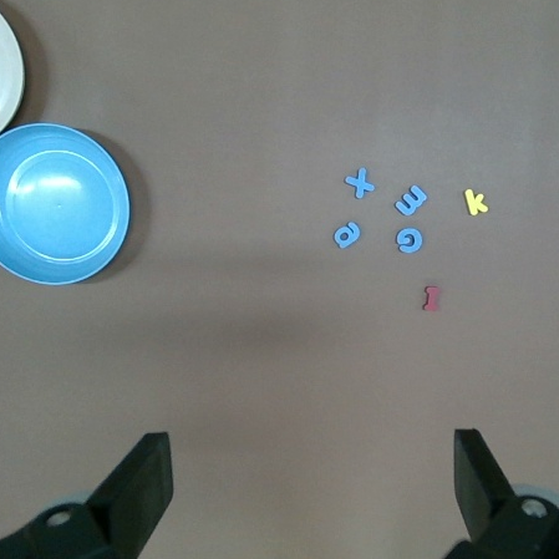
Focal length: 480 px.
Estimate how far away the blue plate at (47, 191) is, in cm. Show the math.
True size ≈ 19.7 cm
Edge pixels: (49, 123), (49, 283)
Size in pixels = 283 − 123 = 160 px
Depth = focal length × true size / size in pixels = 480 × 19.7 / 160 = 59.1 cm
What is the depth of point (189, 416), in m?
0.652
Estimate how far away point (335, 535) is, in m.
0.676
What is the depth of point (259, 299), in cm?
63.2
